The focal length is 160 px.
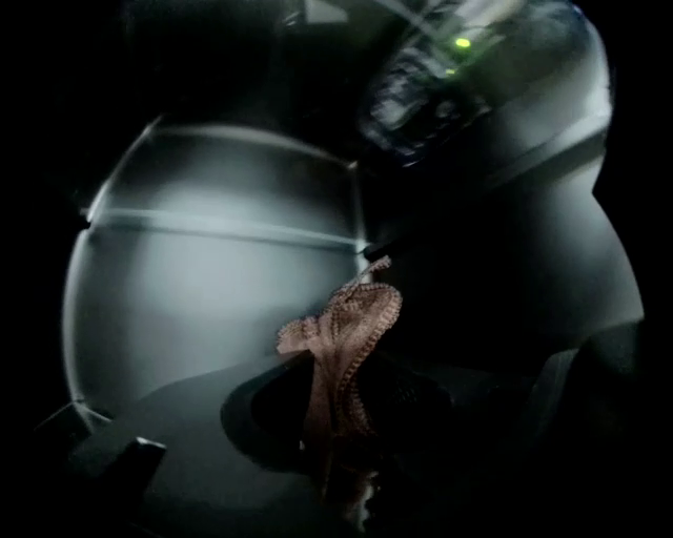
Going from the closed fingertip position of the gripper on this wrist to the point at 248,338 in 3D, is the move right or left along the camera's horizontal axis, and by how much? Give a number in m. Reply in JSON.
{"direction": "left", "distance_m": 0.074}

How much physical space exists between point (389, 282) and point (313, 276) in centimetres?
6.5

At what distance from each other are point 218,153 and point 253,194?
2.72 inches

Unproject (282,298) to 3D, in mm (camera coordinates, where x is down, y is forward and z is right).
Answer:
(27, 123, -44)

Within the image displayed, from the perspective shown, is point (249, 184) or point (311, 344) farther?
point (249, 184)

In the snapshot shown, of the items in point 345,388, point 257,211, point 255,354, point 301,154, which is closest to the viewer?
point 345,388

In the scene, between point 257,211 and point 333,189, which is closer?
point 257,211

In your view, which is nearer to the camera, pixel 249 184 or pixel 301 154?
pixel 249 184

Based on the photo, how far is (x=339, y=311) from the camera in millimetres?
101

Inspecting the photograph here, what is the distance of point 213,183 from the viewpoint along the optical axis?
0.378 feet

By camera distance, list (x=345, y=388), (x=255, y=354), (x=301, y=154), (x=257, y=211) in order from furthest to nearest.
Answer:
(x=301, y=154) > (x=257, y=211) > (x=255, y=354) > (x=345, y=388)

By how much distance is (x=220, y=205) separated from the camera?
0.115m

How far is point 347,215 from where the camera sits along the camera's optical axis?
6.65 inches

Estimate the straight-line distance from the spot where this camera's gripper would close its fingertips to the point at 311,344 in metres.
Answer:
0.027

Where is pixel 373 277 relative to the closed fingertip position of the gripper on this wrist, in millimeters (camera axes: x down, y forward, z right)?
(-42, 36, 27)

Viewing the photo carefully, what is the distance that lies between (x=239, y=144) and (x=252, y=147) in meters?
0.016

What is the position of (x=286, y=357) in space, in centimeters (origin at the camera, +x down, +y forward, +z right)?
(5.3, 8.1, -2.9)

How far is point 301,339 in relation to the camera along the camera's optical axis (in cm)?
10.2

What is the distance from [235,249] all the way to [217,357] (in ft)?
0.279

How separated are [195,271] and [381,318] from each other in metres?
0.137

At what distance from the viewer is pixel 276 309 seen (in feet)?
0.391

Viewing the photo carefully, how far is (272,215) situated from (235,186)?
0.156 feet

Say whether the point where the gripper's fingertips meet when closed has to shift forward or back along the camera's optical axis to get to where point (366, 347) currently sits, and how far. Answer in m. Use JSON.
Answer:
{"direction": "back", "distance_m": 0.027}

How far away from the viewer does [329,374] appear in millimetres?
94

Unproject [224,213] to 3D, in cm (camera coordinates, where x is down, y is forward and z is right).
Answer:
(-4.5, 11.6, -9.6)

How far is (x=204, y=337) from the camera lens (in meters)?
0.091

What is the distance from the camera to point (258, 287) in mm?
117
